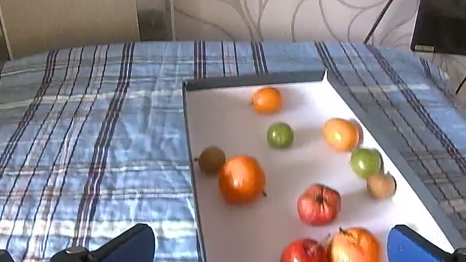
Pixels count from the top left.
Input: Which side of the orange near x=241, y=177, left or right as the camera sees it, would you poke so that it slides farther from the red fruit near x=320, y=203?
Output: right
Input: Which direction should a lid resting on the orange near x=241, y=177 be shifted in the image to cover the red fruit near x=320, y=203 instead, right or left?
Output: right
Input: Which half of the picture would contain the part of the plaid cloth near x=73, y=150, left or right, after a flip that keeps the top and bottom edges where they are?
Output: right
